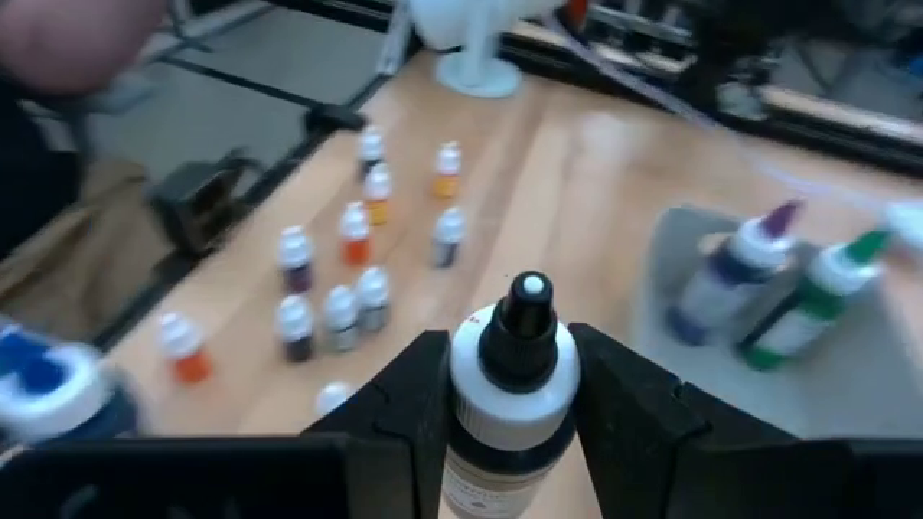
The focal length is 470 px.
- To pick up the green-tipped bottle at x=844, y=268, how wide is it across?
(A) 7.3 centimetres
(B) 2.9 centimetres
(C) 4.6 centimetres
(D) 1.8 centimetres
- B
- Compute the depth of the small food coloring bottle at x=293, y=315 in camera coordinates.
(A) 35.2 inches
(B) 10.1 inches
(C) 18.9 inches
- B
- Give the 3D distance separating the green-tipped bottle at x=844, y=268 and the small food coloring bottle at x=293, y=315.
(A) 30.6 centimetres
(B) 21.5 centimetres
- A
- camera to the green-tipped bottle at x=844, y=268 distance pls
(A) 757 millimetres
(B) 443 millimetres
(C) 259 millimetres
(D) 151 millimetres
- C
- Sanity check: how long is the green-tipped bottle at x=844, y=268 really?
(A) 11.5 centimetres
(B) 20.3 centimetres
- A
